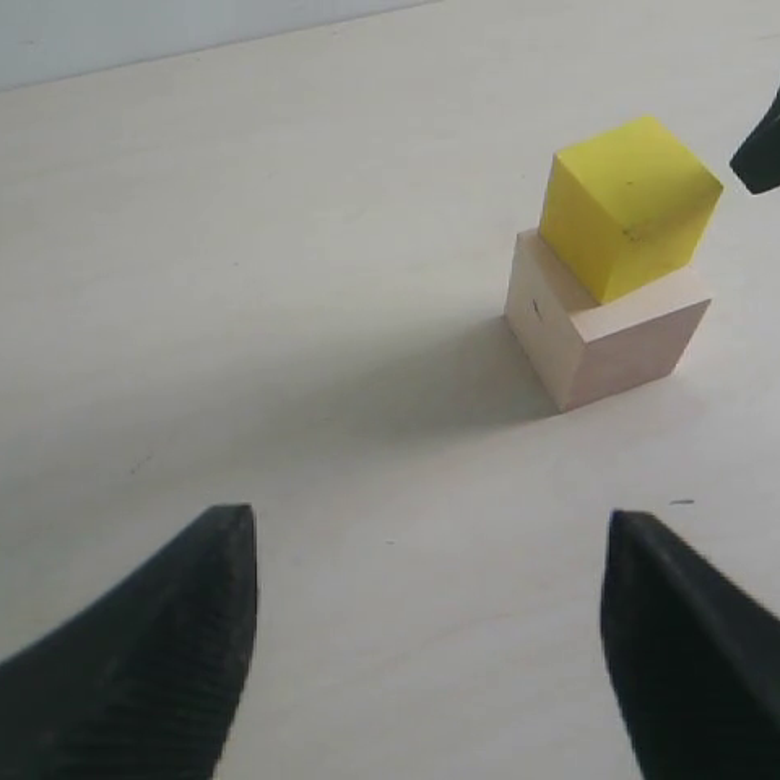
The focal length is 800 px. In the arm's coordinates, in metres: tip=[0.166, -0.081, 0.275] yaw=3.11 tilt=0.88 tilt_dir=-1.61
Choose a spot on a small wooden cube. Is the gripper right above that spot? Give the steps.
Small wooden cube: at (593, 350)
Spot straight below the gripper: (423, 736)
Offset right in the picture ≈ 0.087 m
Offset up in the picture ≈ 0.179 m
Picture right, in the arm's axes = (cos(yaw), sin(yaw)) = (cos(3.11), sin(3.11)) = (-1.000, 0.032)
Picture up, in the arm's axes = (-sin(yaw), cos(yaw)) = (-0.032, -1.000)
Move = offset right × picture right + offset up × picture up = 0.087 × (-1.000, 0.032) + 0.179 × (-0.032, -1.000) = (-0.093, -0.176) m
Target = tip + move = (0.166, -0.081) + (-0.093, -0.176) = (0.073, -0.257) m
Distance to move = √((-0.093)² + (-0.176)²) = 0.199 m
Lined up (within 0.02 m)? 0.199 ≥ 0.02, so no
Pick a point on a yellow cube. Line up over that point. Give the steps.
Yellow cube: at (631, 195)
Spot straight below the gripper: (423, 736)
Offset right in the picture ≈ 0.096 m
Offset up in the picture ≈ 0.224 m
Picture right, in the arm's axes = (cos(yaw), sin(yaw)) = (cos(3.11), sin(3.11)) = (-1.000, 0.032)
Picture up, in the arm's axes = (-sin(yaw), cos(yaw)) = (-0.032, -1.000)
Move = offset right × picture right + offset up × picture up = 0.096 × (-1.000, 0.032) + 0.224 × (-0.032, -1.000) = (-0.103, -0.221) m
Target = tip + move = (0.166, -0.081) + (-0.103, -0.221) = (0.063, -0.302) m
Distance to move = √((-0.103)² + (-0.221)²) = 0.244 m
Lined up already (within 0.02 m)? 0.244 ≥ 0.02, so no
